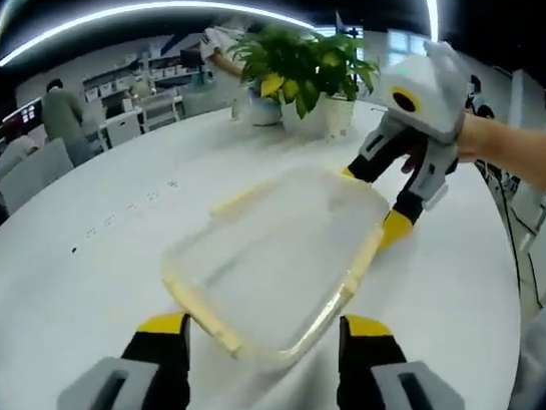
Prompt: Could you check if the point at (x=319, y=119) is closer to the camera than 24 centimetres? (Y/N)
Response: N

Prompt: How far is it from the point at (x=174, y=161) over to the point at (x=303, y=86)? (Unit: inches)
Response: 13.2

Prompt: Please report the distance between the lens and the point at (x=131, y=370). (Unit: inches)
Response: 1.7

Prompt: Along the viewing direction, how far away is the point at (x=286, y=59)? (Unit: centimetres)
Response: 38.1

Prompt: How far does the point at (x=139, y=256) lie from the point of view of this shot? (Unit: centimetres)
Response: 21.3

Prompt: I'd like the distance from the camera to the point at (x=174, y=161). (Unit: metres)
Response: 0.441

